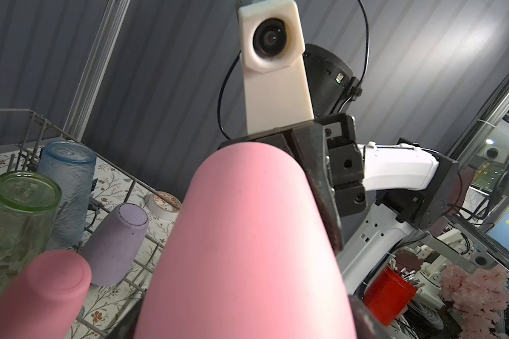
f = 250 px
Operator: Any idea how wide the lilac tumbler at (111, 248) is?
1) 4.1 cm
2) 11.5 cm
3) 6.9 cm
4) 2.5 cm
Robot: 3) 6.9 cm
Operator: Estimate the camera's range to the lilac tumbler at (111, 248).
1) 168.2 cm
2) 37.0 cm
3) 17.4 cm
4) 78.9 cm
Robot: 2) 37.0 cm
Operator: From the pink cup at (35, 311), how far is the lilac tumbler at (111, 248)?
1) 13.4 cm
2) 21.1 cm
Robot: 1) 13.4 cm
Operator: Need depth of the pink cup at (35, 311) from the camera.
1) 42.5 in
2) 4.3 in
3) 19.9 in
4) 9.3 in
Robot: 4) 9.3 in
